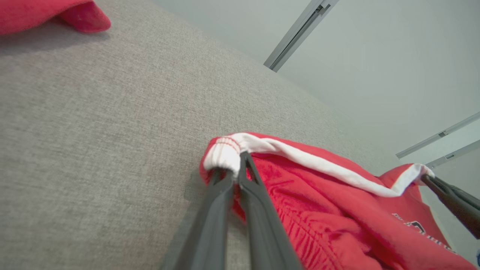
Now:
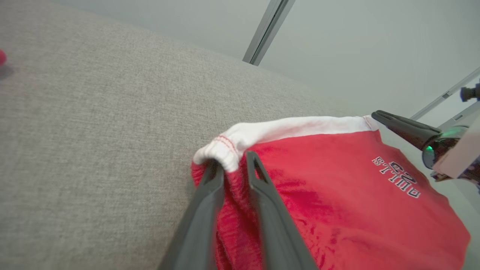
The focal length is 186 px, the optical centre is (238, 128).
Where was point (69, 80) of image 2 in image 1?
[148, 53]
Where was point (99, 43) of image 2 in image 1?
[163, 28]
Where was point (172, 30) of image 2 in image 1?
[204, 27]
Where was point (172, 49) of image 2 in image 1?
[215, 45]
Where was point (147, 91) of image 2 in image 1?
[201, 73]
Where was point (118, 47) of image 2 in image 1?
[177, 34]
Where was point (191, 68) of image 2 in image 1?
[230, 63]
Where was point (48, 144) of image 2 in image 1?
[141, 94]
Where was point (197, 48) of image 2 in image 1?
[233, 48]
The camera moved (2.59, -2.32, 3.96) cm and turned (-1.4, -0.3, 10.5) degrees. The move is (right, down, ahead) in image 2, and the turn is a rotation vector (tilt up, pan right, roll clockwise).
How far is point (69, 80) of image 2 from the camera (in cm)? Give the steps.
Match in image 1: (148, 53)
Lens distortion: too large to triangulate
Depth by eye: about 12.4 cm
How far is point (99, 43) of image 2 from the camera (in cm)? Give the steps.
Match in image 1: (163, 28)
Lens distortion: small
Without the rotation = (163, 28) rotated by (1.4, 0.3, -10.5) degrees = (146, 38)
Parallax in x = 146 - 99 = 47 px
Pixels from centre = 146 - 238 = -92 px
Depth = (focal length * move right - pixels from centre * move ahead) / parallax = (186 * 2.59 - (-92) * 3.96) / 47 = (481.74 - (-364.32)) / 47 = 846.06 / 47 = 18.0 cm
